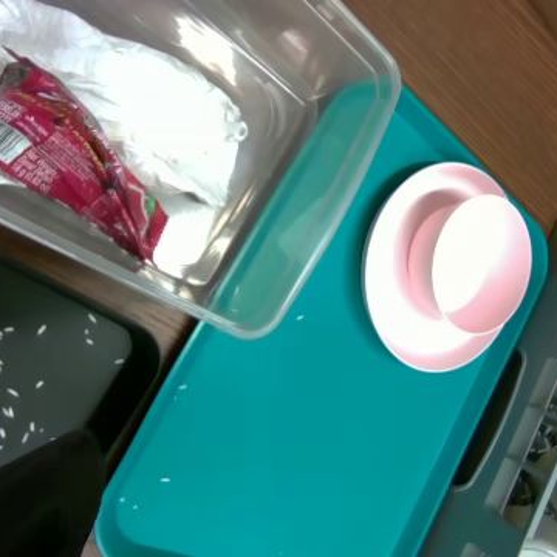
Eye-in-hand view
Which way should the end effector shift to line up with the crinkled red printed snack wrapper at <36, 130>, left or right?
[A] right
[B] left
=> B
How much approach distance remains between the fingertips and the crinkled red printed snack wrapper at <36, 130>?
[A] 18cm
[B] 10cm
=> A
Up or down from the gripper's aim in the wrist cam: how far to the crinkled red printed snack wrapper at <36, 130>?
[A] up: 3cm
[B] down: 3cm
=> A
